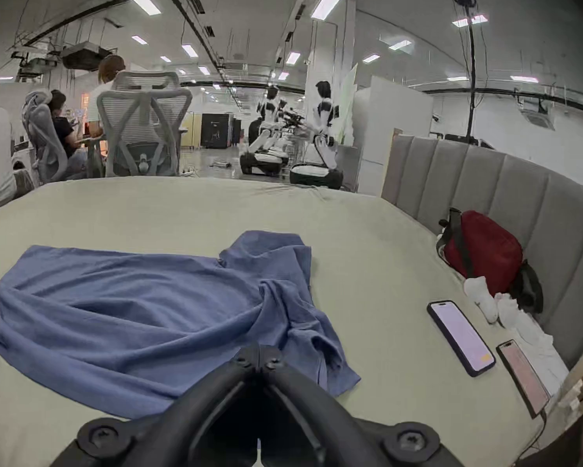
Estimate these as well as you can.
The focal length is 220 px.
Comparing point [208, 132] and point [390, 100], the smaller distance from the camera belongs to point [390, 100].
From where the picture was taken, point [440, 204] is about 70 cm away.
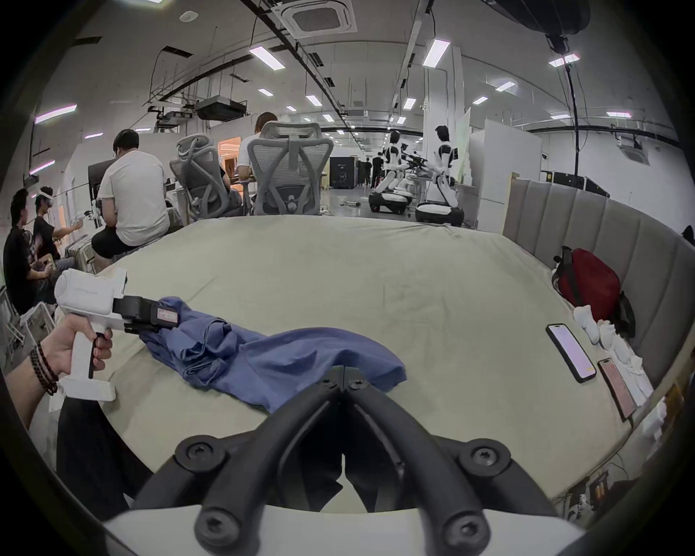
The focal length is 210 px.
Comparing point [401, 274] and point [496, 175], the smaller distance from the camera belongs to point [401, 274].
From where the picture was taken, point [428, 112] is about 407 cm away.
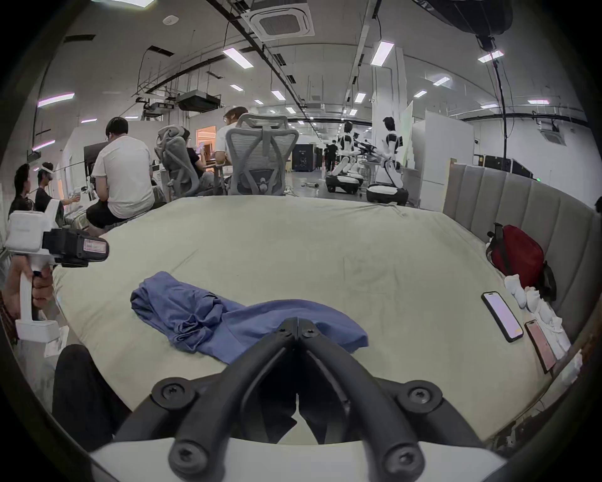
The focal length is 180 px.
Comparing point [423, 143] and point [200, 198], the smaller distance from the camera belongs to point [200, 198].
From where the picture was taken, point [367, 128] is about 608 cm away.
